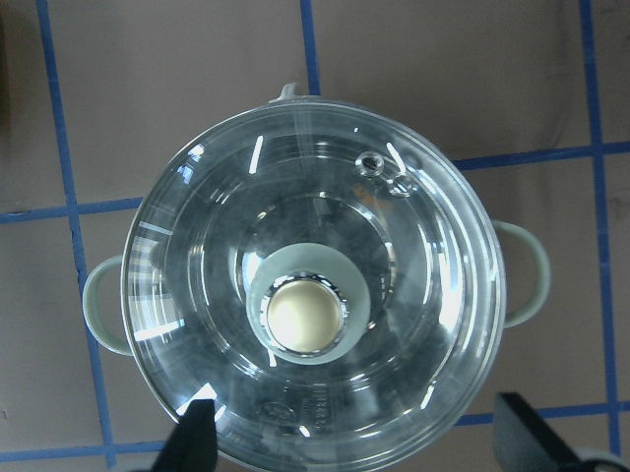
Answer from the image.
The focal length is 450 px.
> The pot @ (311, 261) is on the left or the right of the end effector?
Left.
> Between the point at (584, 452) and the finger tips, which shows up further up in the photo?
The finger tips.
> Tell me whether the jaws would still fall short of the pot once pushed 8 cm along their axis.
Yes.
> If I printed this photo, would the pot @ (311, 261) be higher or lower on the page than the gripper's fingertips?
Higher.
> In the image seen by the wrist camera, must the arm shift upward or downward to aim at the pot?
Up.
